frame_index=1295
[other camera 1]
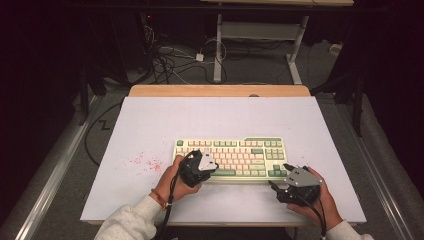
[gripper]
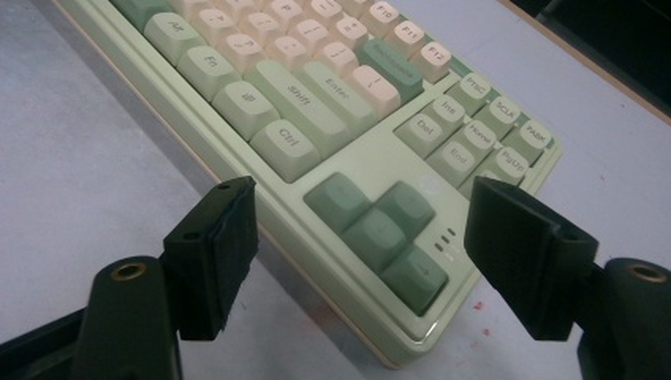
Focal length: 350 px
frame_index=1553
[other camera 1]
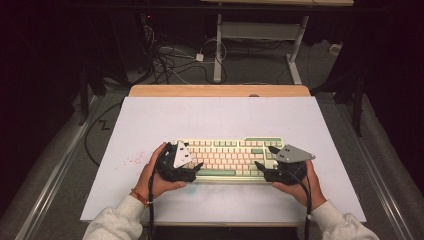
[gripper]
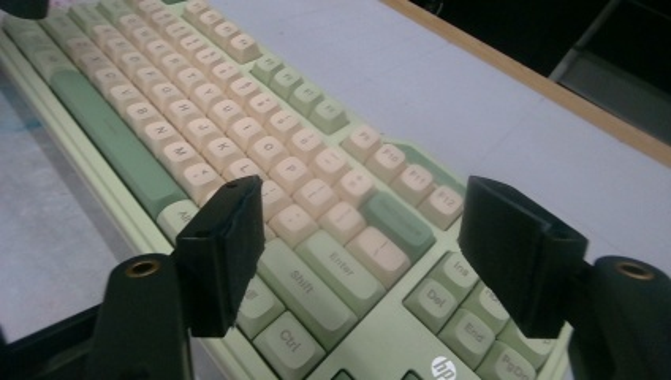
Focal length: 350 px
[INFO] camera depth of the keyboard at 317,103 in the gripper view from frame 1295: 143 millimeters
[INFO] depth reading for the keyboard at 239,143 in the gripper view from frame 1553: 188 millimeters
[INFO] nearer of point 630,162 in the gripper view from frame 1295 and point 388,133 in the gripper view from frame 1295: Point 388,133 in the gripper view from frame 1295
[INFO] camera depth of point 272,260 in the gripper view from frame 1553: 145 millimeters
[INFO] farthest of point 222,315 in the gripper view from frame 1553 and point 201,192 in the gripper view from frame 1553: Point 201,192 in the gripper view from frame 1553
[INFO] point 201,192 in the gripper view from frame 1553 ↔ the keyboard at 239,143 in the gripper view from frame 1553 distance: 39 millimeters
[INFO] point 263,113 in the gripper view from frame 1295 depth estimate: 132 millimeters
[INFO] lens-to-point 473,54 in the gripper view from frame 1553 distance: 410 millimeters
